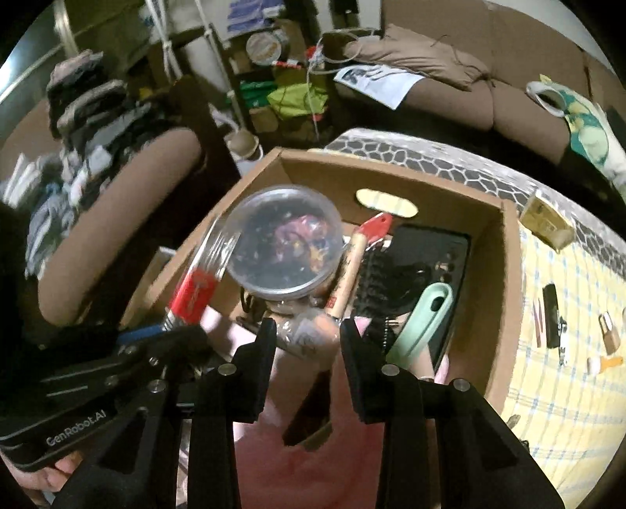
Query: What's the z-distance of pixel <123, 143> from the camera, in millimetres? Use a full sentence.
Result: In camera coordinates, pixel <123, 143> has a depth of 499 millimetres.
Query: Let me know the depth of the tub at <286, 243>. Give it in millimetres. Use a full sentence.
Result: The camera sees the tub at <286, 243> at a depth of 159 millimetres.
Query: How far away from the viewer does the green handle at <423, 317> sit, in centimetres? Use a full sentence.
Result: Looking through the camera, the green handle at <423, 317> is about 14.8 centimetres away.
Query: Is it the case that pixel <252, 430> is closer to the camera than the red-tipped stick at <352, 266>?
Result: Yes
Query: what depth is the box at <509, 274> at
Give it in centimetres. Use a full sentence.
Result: The depth of the box at <509, 274> is 10.8 centimetres.
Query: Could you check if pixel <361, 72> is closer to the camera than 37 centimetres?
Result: No
